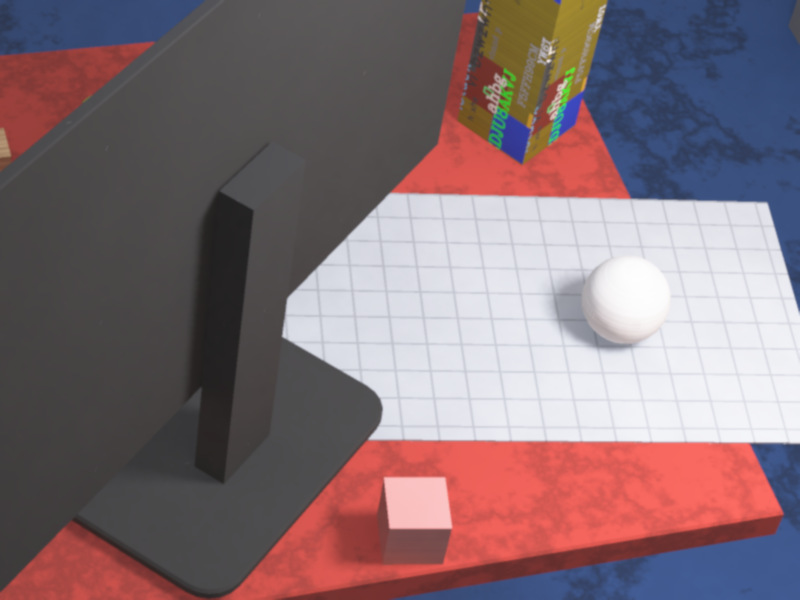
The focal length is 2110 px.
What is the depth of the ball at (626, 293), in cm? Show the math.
Real size ≈ 6.5 cm
Edge pixels: (626, 255), (626, 343)
Apparent size = 343 - 255 = 88 px
Depth = focal length · real size / apparent size = 2110 · 6.5 / 88 = 155.9 cm
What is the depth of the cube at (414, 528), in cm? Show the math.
Real size ≈ 5.9 cm
Edge pixels: (414, 478), (414, 564)
Apparent size = 564 - 478 = 86 px
Depth = focal length · real size / apparent size = 2110 · 5.9 / 86 = 144.8 cm
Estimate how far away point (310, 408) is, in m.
1.505
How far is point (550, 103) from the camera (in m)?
1.688
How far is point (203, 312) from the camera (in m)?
1.336
